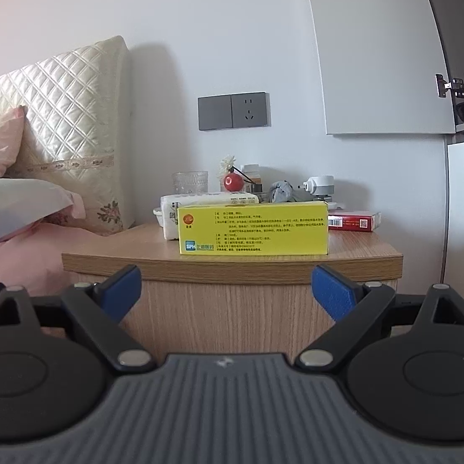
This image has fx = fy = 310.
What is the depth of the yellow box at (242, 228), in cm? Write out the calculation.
Actual size ≈ 16.2 cm
Edges: (178, 230), (328, 227)
Apparent size = √((328 − 178)² + (230 − 227)²) = 150 px
Distance from the camera = focal length × actual size / apparent size = 310 × 16.2 / 150 = 33.5 cm
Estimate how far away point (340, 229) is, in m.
0.428
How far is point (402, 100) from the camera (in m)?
0.655
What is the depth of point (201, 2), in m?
0.758
